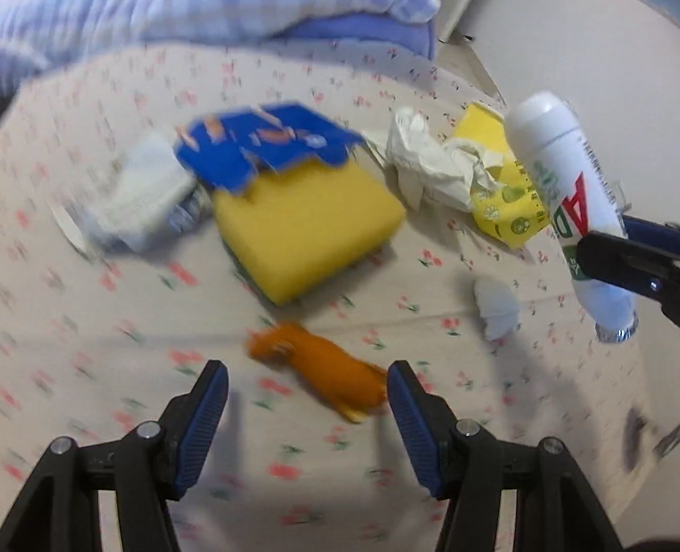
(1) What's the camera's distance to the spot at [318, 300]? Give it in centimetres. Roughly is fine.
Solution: 17
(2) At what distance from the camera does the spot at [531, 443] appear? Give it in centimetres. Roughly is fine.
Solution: 17
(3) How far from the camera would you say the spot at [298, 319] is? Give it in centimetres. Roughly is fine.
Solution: 16
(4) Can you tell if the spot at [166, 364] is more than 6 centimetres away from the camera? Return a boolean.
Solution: true
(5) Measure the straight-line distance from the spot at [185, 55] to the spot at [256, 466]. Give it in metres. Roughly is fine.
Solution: 0.35
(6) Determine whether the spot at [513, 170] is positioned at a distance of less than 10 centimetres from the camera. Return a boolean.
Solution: false
